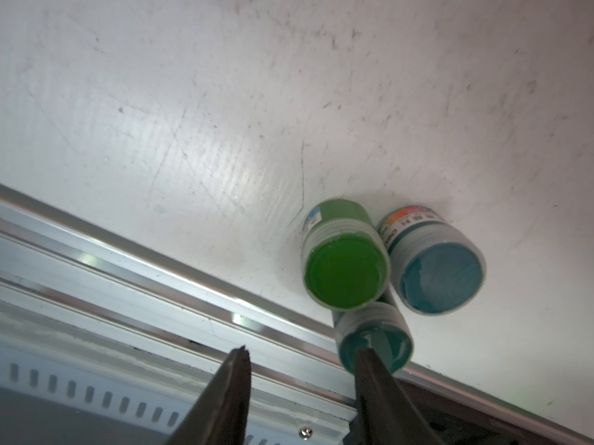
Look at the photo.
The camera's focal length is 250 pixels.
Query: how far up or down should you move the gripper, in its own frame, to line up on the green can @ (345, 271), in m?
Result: 0.031 up
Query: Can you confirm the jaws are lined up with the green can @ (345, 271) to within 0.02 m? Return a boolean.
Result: False
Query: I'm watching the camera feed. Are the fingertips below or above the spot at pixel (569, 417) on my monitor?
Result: Above
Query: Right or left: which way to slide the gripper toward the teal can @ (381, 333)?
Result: right
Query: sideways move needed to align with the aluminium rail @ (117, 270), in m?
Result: 0.100 left
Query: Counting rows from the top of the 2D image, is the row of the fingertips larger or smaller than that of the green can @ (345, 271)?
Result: Larger
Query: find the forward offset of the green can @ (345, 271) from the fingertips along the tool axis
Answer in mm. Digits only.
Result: 12
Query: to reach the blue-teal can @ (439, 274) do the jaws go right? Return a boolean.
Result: True
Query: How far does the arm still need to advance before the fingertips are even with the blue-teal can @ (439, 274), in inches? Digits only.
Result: 0.6
